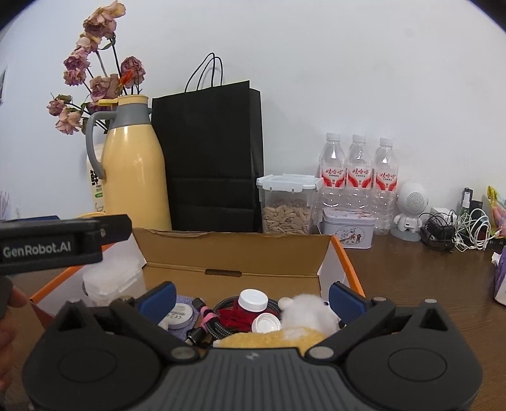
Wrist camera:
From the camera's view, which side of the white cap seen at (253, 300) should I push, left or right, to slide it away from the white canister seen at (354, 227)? right
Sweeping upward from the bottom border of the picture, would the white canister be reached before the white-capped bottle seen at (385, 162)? yes
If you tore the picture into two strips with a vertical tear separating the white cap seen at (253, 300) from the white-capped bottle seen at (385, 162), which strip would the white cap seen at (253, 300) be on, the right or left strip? left
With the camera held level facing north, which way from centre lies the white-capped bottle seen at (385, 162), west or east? east
